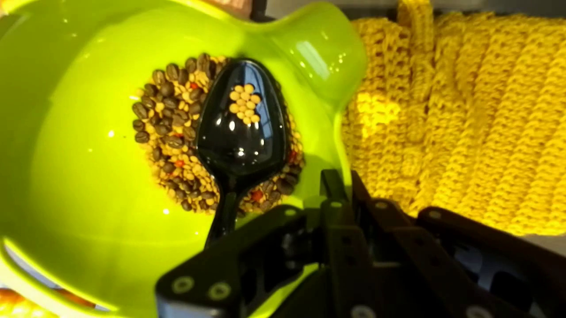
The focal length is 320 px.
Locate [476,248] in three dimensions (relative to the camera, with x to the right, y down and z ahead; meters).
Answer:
(0.063, 0.029, 0.105)

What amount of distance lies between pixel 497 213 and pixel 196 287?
274mm

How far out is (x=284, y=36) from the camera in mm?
144

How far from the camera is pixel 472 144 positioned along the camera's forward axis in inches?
9.37

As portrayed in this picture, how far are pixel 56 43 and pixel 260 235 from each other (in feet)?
0.511

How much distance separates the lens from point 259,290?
105 mm

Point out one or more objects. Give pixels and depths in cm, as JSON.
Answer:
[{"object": "lime-green bowl", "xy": [88, 132], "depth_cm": 21.0}, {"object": "yellow knitted cloth", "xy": [464, 124], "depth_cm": 23.1}, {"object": "black spoon", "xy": [241, 150], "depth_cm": 20.4}]

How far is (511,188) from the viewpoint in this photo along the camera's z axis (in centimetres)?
26.4

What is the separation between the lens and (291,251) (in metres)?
0.121

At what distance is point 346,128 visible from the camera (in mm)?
224

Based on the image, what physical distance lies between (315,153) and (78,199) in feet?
0.509

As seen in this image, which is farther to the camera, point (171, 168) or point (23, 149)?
point (171, 168)

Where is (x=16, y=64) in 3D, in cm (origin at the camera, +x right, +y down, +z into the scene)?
(-13.4, -4.8, 16.3)

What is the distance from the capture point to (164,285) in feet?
0.275

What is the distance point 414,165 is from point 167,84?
17.6cm

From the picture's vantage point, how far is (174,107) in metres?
0.210

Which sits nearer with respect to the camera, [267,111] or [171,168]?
[267,111]

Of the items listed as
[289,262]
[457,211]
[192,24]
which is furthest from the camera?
[457,211]
